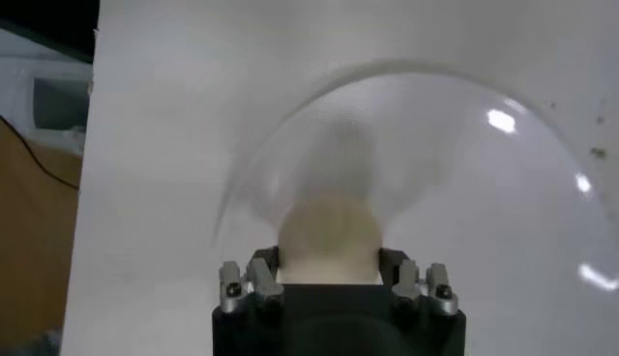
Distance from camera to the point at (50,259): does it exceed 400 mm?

yes

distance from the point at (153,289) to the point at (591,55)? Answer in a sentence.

That's roughly 432 mm.

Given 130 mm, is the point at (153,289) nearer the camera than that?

no

